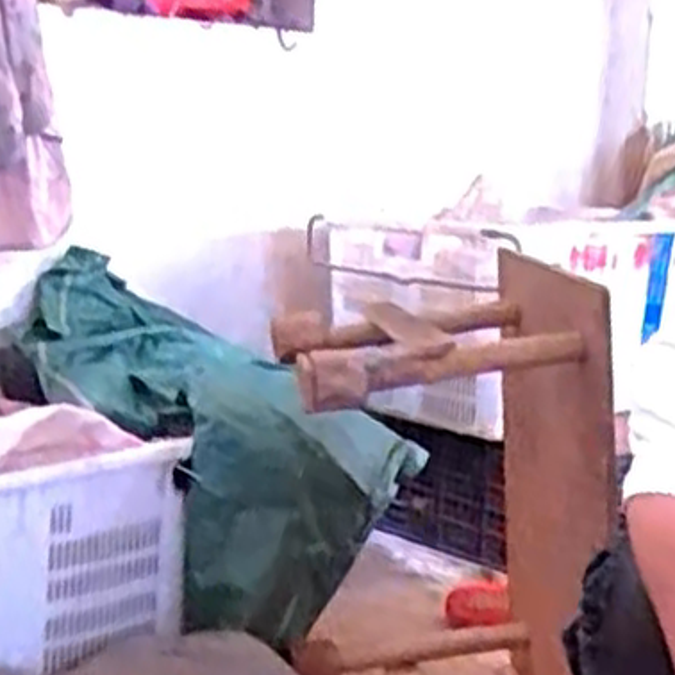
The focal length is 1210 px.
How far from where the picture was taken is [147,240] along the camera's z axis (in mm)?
1954

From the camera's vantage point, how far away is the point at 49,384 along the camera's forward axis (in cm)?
157.4

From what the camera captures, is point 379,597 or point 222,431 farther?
point 379,597

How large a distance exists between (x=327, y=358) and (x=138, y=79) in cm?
80.5

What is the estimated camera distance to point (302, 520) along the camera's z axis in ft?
4.988

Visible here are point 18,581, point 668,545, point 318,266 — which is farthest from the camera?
point 318,266

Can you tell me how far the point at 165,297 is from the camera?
1964 millimetres

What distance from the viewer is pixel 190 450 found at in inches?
57.78

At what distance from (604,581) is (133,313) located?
39.75 inches

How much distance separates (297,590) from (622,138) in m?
1.291

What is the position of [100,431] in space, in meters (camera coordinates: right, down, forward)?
(-0.285, 0.113, 1.443)

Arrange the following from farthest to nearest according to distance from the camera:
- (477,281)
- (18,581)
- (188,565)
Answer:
(477,281), (188,565), (18,581)

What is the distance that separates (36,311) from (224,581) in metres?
0.497

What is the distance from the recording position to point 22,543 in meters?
1.365

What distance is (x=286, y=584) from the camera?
151.0 cm

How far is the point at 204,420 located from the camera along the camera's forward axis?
4.895 feet

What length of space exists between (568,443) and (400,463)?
0.318 meters

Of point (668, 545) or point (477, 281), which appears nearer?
point (668, 545)

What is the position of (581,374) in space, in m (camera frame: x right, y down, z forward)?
(0.266, 0.040, 1.334)

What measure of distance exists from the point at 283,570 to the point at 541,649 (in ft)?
1.336

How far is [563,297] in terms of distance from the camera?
1.388 m

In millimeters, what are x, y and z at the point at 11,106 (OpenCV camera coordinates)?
(-418, -297, 1524)

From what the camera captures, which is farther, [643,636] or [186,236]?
[186,236]
